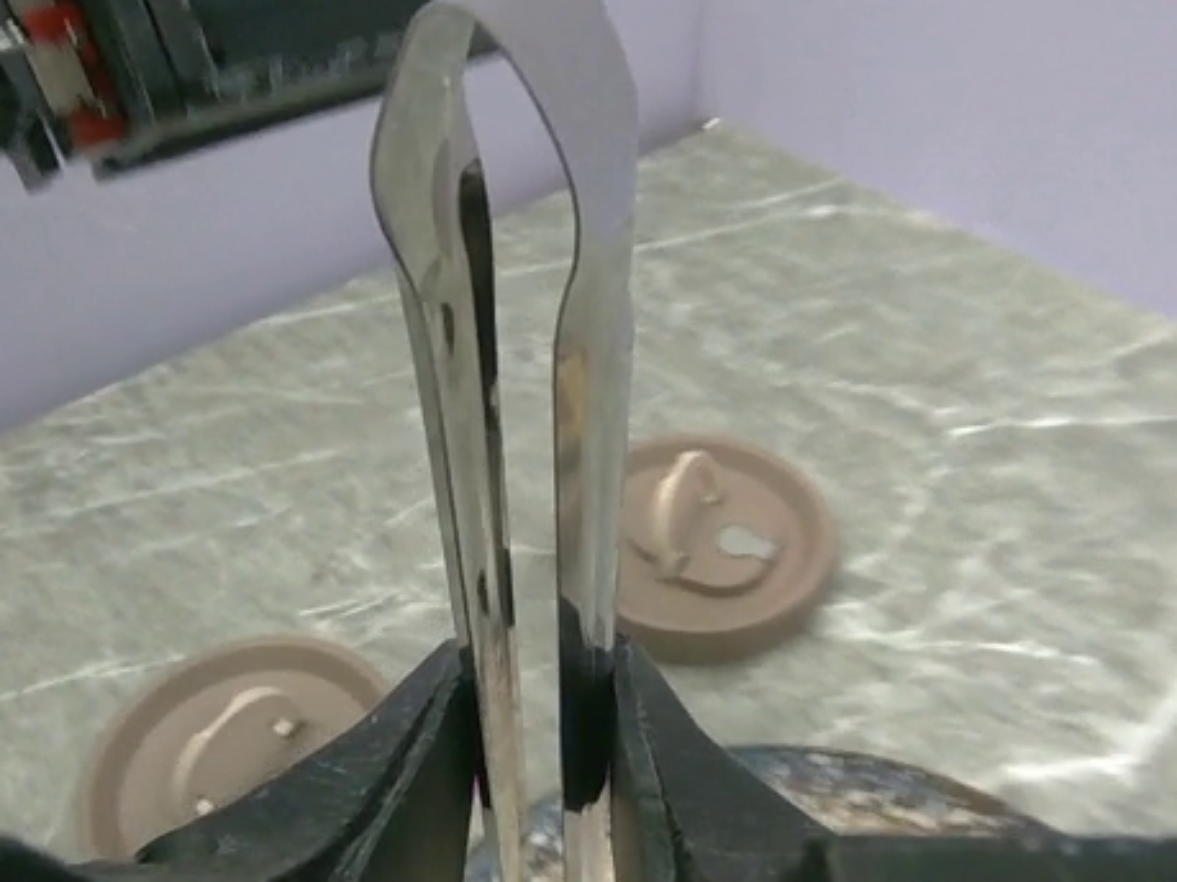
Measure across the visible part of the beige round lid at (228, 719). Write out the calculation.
Physical span ≈ 10.7 cm
Endpoints: (77, 811), (347, 649)
Span in pixels = sqrt((347 - 77)^2 + (811 - 649)^2) = 315 px
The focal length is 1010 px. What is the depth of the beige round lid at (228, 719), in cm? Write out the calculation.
Depth = focal length * physical span / span in pixels = 1010 * 10.7 / 315 = 34.3 cm
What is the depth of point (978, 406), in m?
0.493
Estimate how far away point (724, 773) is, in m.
0.095
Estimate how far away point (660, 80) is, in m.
0.716
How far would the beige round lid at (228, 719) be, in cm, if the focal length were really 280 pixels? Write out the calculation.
Depth = focal length * physical span / span in pixels = 280 * 10.7 / 315 = 9.5 cm
